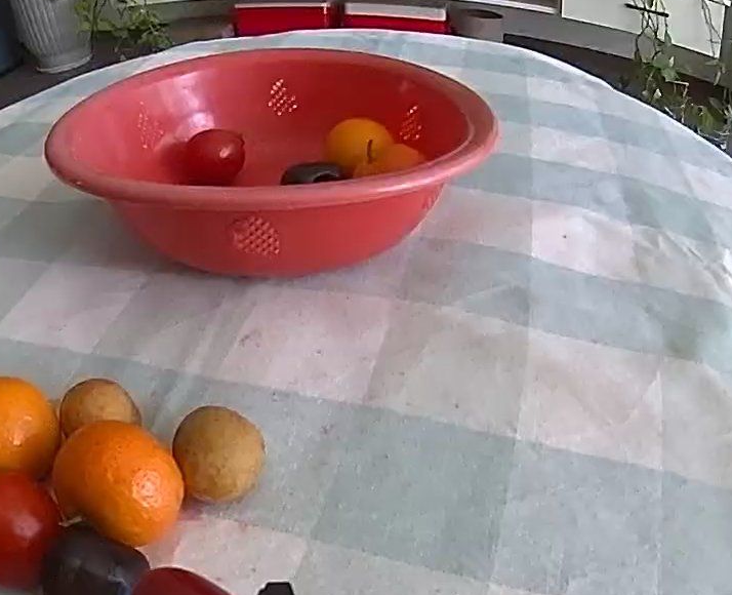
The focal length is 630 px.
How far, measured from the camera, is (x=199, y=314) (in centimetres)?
24.4

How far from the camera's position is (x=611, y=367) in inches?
8.85

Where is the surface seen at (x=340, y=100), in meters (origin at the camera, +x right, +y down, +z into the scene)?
(-0.009, -0.112, 0.345)

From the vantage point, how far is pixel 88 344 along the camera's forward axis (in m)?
0.231

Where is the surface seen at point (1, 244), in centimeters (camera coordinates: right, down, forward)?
(-18.9, -3.6, 29.4)

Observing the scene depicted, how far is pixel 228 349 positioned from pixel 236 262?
0.034 metres

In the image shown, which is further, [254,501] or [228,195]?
[228,195]

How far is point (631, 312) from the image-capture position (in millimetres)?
252

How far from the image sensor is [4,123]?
0.441 m

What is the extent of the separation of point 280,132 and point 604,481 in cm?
25.5

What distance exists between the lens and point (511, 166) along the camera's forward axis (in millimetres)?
351

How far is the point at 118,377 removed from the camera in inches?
8.51

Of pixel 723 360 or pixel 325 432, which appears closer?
pixel 325 432

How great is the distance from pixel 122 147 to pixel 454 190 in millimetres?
168

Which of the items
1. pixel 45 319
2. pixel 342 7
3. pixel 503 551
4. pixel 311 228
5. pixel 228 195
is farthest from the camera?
pixel 342 7

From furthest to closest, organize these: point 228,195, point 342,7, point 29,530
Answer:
point 342,7, point 228,195, point 29,530

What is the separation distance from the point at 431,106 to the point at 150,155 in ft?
0.479

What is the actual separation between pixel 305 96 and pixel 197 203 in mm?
177

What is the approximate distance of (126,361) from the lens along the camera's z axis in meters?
0.223

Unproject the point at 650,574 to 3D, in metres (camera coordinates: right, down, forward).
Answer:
(0.089, 0.073, 0.159)

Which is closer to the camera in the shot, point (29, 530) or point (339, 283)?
point (29, 530)

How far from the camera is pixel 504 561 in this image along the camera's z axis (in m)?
0.163

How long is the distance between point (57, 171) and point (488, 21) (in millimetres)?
2043
